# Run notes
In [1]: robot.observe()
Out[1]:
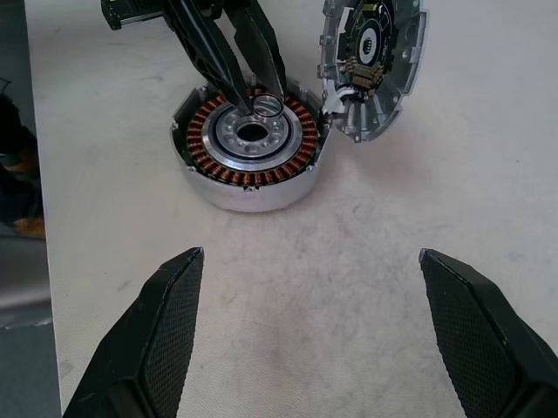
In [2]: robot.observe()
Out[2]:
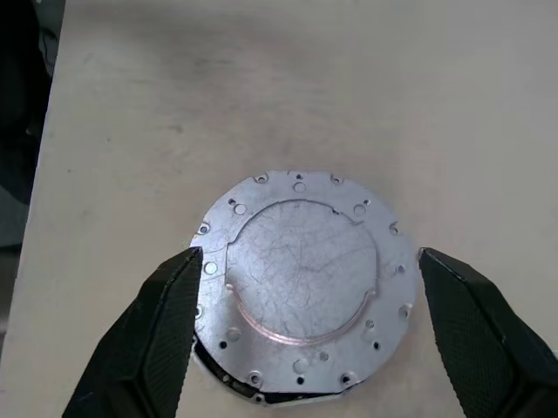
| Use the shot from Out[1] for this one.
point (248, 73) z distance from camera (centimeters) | 23.0 |
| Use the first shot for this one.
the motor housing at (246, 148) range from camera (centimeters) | 19.6 |
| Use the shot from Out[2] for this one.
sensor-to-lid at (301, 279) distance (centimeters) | 13.4 |
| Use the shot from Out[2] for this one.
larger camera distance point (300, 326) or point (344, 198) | point (344, 198) |
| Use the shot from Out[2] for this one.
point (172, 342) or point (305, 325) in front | point (172, 342) |
